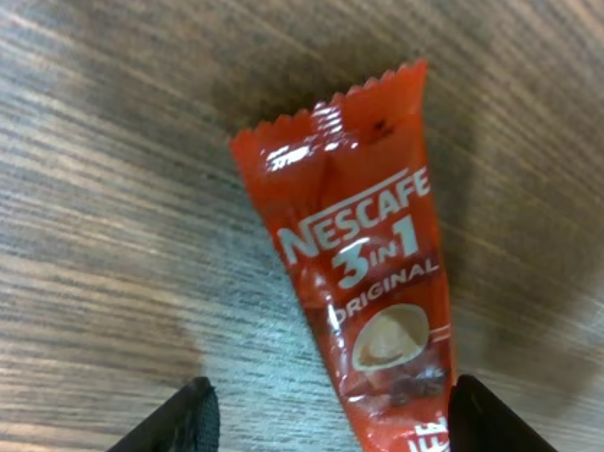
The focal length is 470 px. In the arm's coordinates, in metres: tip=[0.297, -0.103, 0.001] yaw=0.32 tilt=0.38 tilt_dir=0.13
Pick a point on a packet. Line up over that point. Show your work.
Packet: pixel (330, 162)
Spot straight below the gripper: (321, 379)
Gap right in the picture ≈ 0.003 m
Gap up in the picture ≈ 0.048 m
Picture right, in the arm's axes = (cos(yaw), sin(yaw)) = (cos(0.32), sin(0.32)) = (0.949, 0.315)
Picture up, in the arm's axes = (-sin(yaw), cos(yaw)) = (-0.315, 0.949)
Move = gap right × picture right + gap up × picture up = 0.003 × (0.949, 0.315) + 0.048 × (-0.315, 0.949) = (-0.012, 0.046) m
Goal = tip + move = (0.297, -0.103) + (-0.012, 0.046) = (0.285, -0.057) m
Length of the move = √((-0.012)² + 0.046²) = 0.048 m
Lined up already (within 0.02 m)? 0.048 ≥ 0.02, so no
